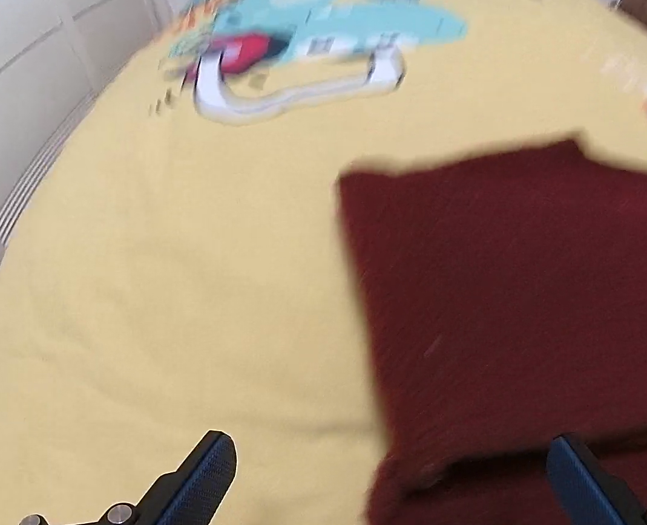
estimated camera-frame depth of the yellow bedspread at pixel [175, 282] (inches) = 10.3
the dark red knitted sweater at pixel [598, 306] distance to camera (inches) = 7.1
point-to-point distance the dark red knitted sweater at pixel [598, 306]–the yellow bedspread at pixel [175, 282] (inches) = 11.3
